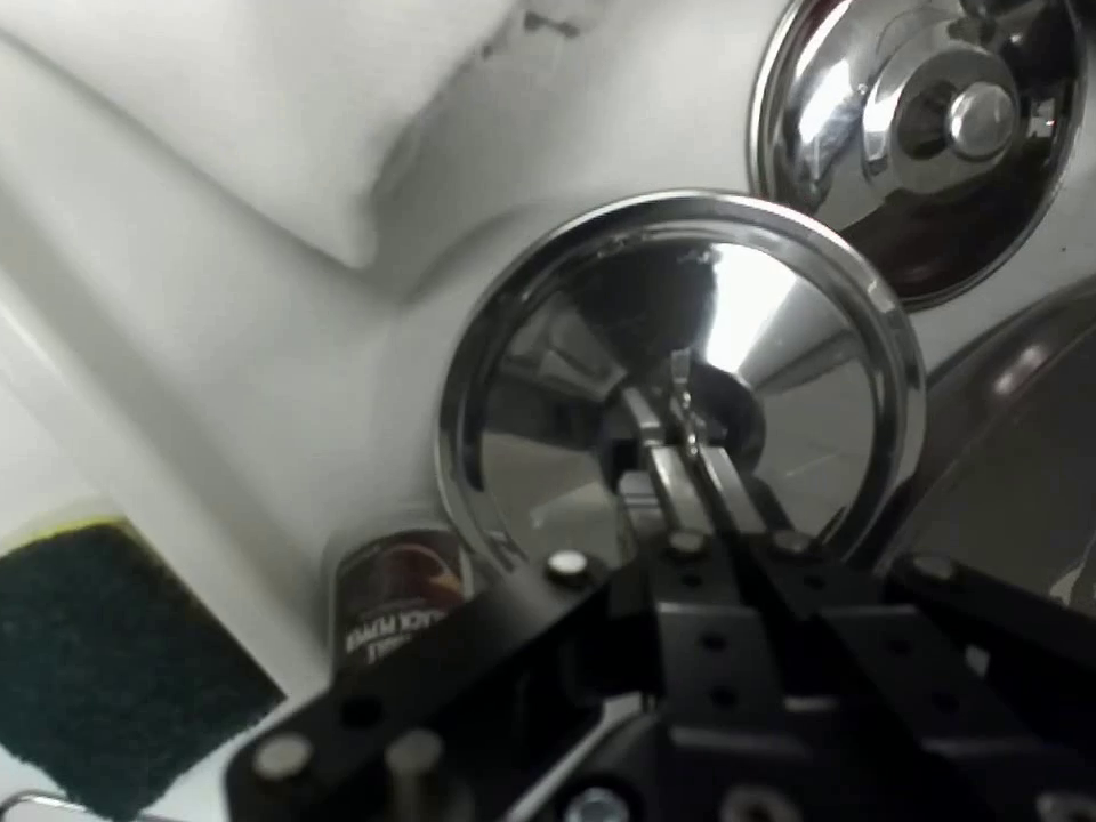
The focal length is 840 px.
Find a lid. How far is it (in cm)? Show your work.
Position in the image: (694, 289)
Edges: (446, 384), (921, 364)
Apparent span = sqrt((921 - 446)^2 + (384 - 364)^2) = 475 px
True span: about 10.2 cm
Distance from the camera = focal length * true span / apparent span = 840 * 10.2 / 475 = 18.0 cm
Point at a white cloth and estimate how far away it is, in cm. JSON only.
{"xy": [279, 87], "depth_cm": 14.7}
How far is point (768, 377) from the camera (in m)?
0.178
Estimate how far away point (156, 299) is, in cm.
17.6
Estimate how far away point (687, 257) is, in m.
0.171
